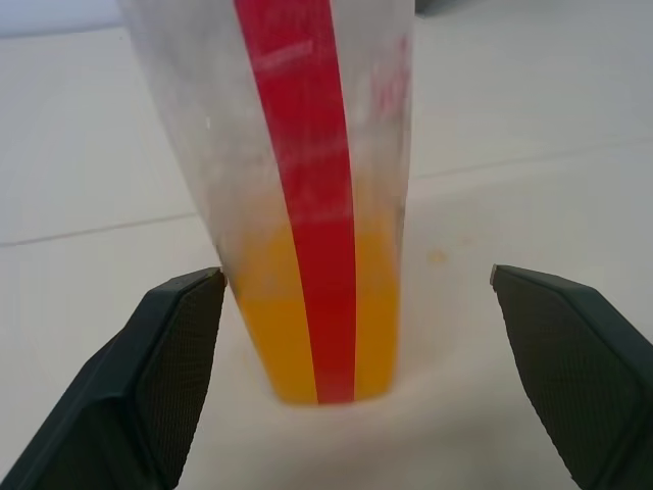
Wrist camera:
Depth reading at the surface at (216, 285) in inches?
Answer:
Roughly 3.4 in.
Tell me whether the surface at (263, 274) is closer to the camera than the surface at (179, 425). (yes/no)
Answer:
No.
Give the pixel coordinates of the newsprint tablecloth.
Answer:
Not in this picture.
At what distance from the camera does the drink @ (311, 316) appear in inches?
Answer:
Roughly 3.8 in.
